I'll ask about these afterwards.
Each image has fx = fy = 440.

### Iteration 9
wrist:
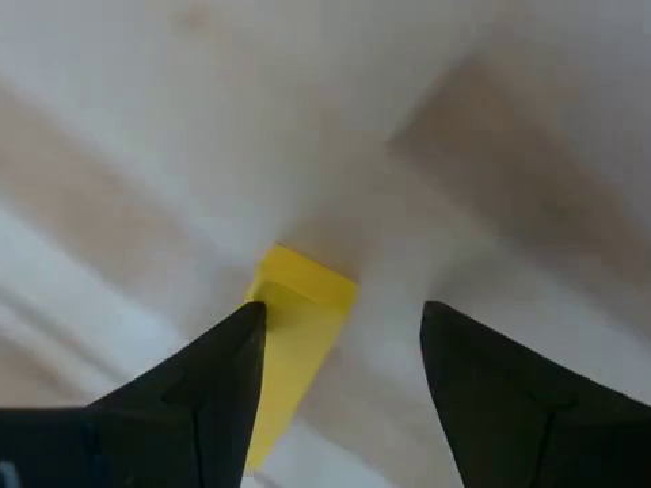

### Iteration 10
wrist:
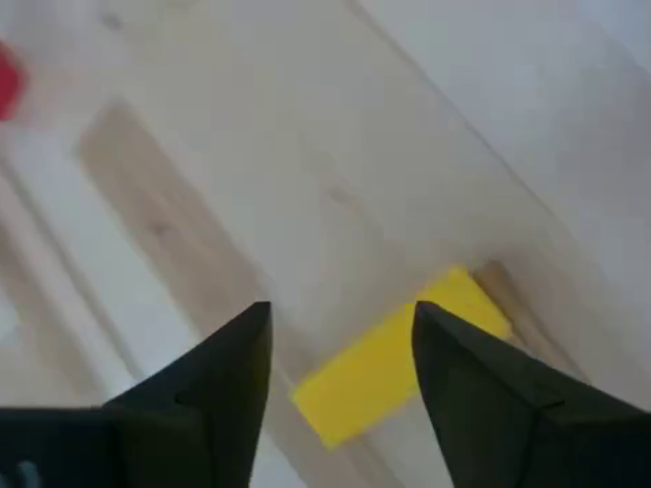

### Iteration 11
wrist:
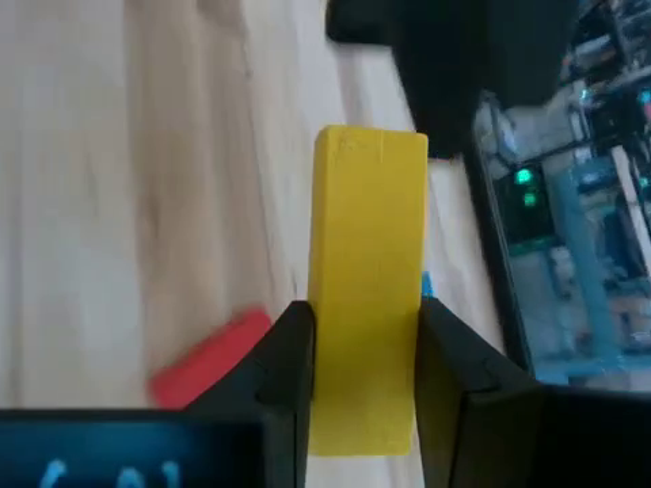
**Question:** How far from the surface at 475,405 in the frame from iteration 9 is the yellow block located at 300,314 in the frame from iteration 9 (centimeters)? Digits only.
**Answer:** 4.4

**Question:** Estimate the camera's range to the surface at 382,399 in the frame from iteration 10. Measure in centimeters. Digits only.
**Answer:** 14.6


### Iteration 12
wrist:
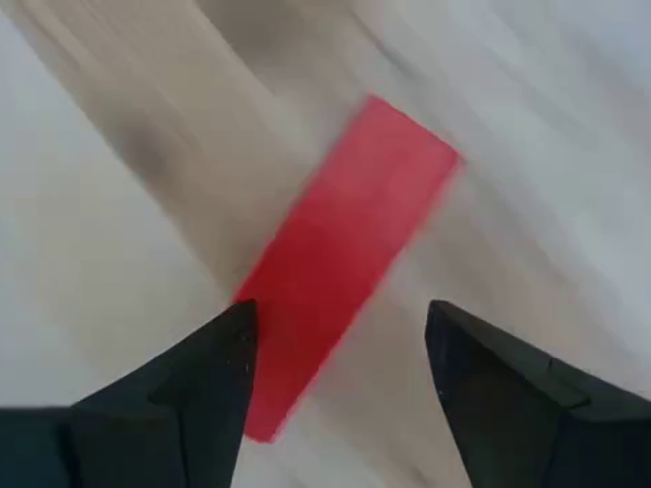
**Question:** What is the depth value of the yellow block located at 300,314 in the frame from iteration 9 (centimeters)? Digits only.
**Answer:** 10.7


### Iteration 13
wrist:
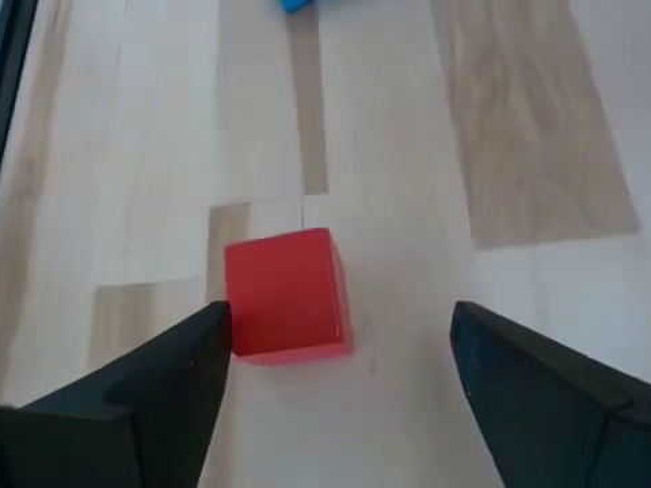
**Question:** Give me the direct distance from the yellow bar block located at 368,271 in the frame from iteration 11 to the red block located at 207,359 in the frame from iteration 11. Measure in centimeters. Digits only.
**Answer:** 10.9


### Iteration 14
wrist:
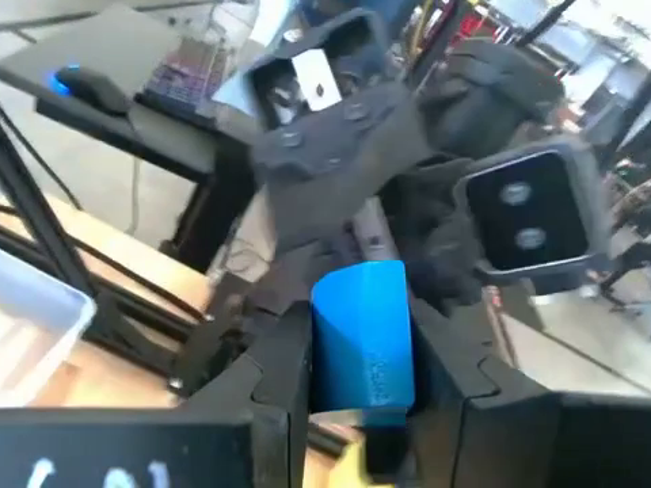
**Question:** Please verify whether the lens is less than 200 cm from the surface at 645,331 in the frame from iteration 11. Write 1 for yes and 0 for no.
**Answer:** 0

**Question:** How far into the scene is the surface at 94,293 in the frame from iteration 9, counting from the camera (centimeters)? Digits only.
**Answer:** 14.5

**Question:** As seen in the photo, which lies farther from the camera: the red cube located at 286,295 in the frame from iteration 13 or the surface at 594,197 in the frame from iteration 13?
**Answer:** surface at 594,197 in the frame from iteration 13

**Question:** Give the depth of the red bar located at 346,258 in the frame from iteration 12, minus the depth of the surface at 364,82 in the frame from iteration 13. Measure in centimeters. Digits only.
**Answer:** -4.9

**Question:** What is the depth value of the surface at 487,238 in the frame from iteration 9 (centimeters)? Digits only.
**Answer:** 9.9

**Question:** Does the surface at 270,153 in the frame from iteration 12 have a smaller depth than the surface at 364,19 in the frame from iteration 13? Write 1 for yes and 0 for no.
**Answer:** 1

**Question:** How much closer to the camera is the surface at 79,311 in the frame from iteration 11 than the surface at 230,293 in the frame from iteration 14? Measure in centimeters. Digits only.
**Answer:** 41.6

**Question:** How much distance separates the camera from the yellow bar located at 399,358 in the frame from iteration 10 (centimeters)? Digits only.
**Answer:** 14.3

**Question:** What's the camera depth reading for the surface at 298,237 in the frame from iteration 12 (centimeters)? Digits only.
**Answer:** 11.0

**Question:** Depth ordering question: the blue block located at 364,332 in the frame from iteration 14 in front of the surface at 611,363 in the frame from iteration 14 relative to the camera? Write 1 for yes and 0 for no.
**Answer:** 1

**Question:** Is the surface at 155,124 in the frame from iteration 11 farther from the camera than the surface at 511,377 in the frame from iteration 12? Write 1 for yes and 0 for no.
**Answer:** 1

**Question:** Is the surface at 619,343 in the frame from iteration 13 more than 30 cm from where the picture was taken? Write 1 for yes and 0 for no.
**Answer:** 0

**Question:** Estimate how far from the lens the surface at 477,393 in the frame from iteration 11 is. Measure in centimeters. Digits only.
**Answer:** 6.3

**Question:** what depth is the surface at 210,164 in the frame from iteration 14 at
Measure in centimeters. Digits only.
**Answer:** 72.1

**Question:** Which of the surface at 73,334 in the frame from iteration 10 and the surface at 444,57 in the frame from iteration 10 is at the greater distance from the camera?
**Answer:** surface at 73,334 in the frame from iteration 10

